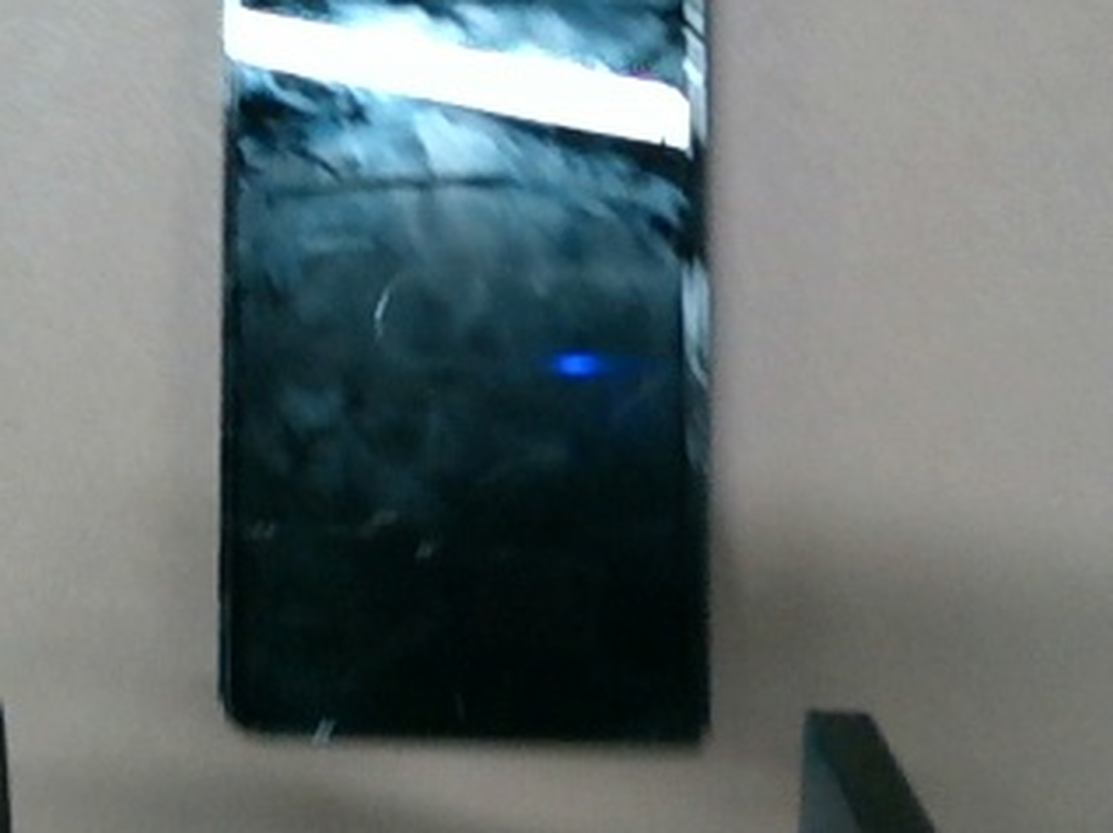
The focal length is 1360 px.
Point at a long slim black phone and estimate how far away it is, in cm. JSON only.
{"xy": [470, 211], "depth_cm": 20.0}
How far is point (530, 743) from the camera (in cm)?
19.8
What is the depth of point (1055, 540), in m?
0.20
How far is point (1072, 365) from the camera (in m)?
0.20
